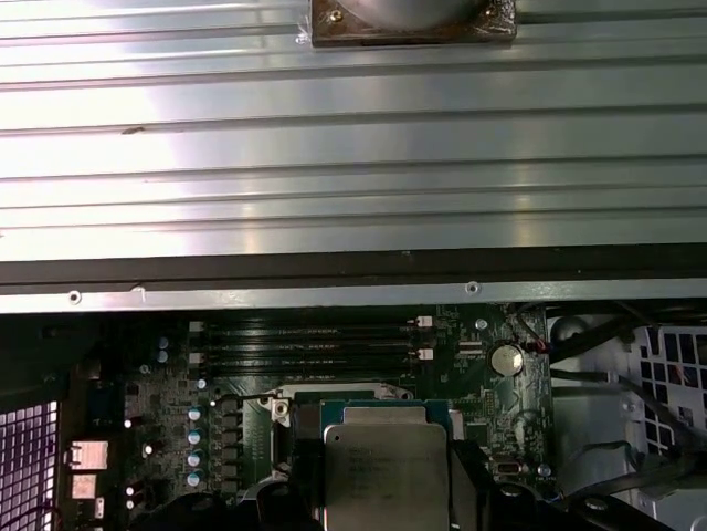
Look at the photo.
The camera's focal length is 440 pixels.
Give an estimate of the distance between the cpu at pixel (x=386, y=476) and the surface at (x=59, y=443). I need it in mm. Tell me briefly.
Straight line: 223 mm.
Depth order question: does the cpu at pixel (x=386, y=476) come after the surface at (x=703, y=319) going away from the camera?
Nope
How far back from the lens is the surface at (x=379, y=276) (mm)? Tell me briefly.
The surface at (x=379, y=276) sits about 148 mm away.
